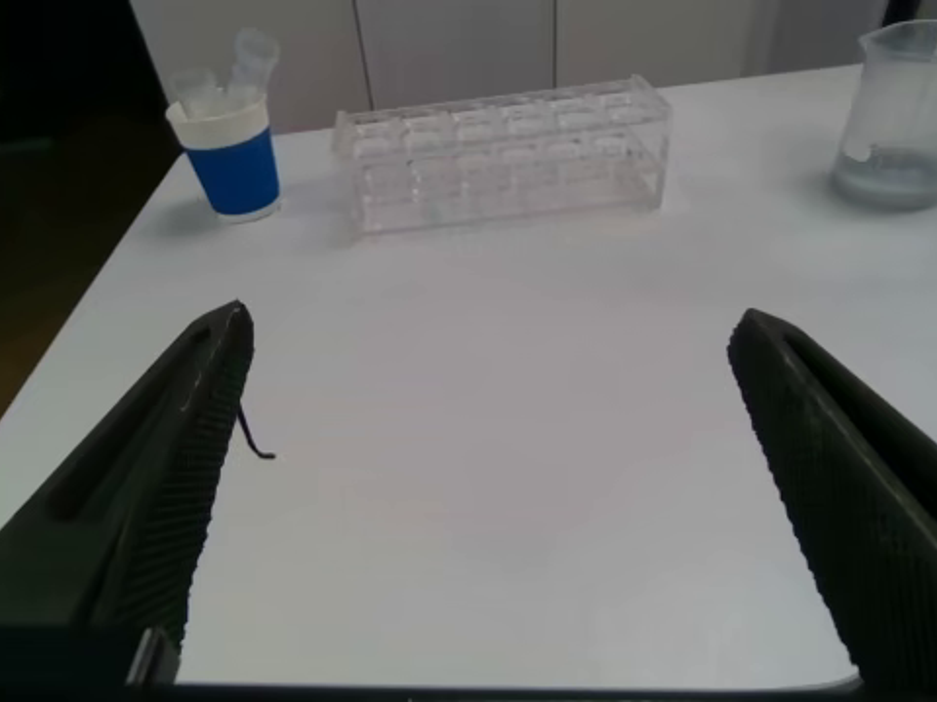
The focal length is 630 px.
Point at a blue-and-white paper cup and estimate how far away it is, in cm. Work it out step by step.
Position in the image: (223, 139)
Endpoints: (217, 117), (234, 219)
Size in the image = sqrt((234 - 217)**2 + (219 - 117)**2) = 103 px
True size ~ 8.2 cm
Distance = focal length * true size / size in the image = 630 * 8.2 / 103 = 50.2 cm
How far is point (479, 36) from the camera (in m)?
1.273
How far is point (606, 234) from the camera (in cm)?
45.2
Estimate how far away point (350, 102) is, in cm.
133.6
